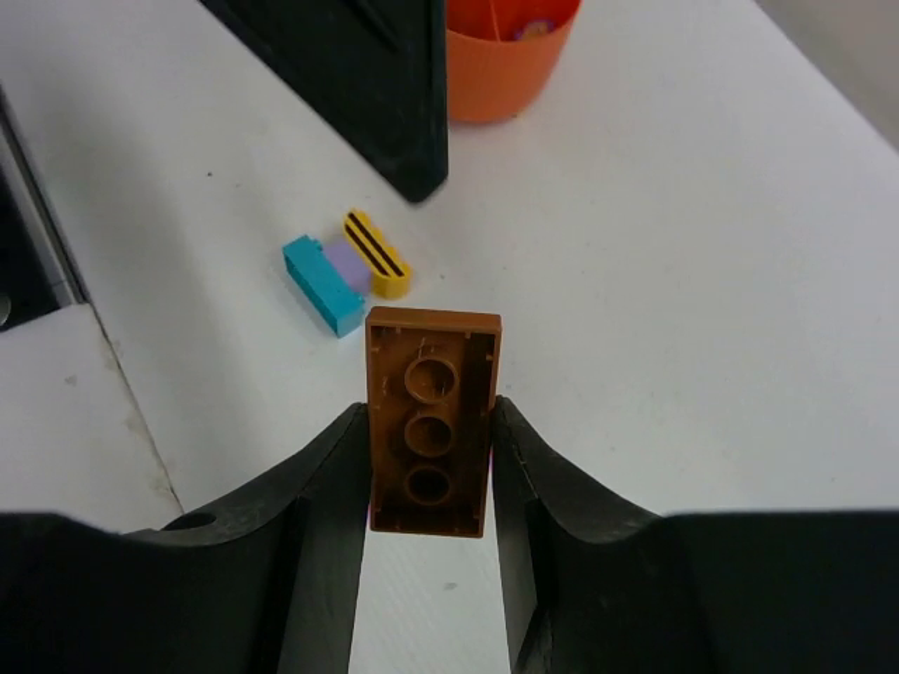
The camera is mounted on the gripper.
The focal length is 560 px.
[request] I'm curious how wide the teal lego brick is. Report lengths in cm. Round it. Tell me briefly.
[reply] About 3 cm, judging by the image.
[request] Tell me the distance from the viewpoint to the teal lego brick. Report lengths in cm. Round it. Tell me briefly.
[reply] Roughly 35 cm.
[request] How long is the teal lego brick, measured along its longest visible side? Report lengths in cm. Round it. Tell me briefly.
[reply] Roughly 7 cm.
